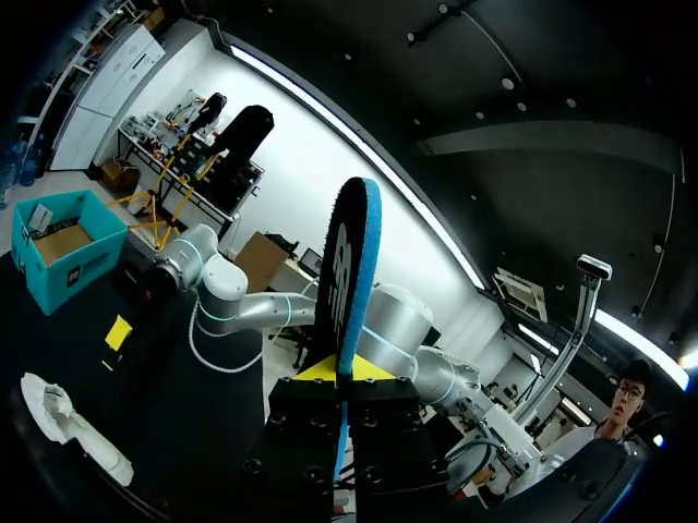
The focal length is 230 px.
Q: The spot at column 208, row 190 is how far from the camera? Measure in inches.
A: approx. 89.3in
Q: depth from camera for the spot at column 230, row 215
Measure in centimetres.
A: approx. 245.8cm
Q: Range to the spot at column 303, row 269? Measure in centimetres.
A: approx. 304.7cm
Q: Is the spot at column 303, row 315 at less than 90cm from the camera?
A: yes
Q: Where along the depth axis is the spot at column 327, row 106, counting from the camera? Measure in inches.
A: approx. 93.8in
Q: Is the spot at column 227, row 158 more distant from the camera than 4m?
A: no
